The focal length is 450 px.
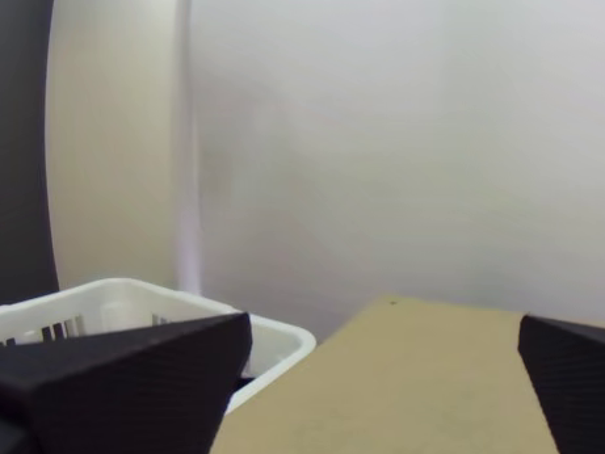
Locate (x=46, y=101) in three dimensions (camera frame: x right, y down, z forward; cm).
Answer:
(-69.6, -31.7, 103.7)

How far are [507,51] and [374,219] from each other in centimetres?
30.6

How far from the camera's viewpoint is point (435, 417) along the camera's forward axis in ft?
1.072

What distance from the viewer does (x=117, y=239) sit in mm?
953

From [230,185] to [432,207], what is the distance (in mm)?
352

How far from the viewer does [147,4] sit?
79.0 cm

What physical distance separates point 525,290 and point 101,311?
0.644 meters

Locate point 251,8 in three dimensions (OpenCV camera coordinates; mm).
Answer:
(-97, -362, 694)

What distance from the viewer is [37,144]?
1.055 meters

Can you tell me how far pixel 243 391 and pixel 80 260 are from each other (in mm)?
845

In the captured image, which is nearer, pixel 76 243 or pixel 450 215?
pixel 450 215

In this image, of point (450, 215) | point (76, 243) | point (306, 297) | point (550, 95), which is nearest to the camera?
point (550, 95)

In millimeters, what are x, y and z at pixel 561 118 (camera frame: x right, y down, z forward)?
(328, -140, 501)

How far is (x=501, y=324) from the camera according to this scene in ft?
1.596

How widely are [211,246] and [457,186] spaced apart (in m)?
0.457

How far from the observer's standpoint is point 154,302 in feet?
2.167

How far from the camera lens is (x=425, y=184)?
2.008ft

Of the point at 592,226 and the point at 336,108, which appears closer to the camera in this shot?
the point at 592,226

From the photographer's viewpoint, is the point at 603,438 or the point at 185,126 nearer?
the point at 603,438

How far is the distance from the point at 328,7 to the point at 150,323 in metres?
0.550

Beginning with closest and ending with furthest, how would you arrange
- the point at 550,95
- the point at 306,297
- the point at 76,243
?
the point at 550,95 → the point at 306,297 → the point at 76,243

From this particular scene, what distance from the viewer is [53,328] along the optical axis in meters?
0.597

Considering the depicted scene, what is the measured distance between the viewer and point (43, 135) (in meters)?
1.063
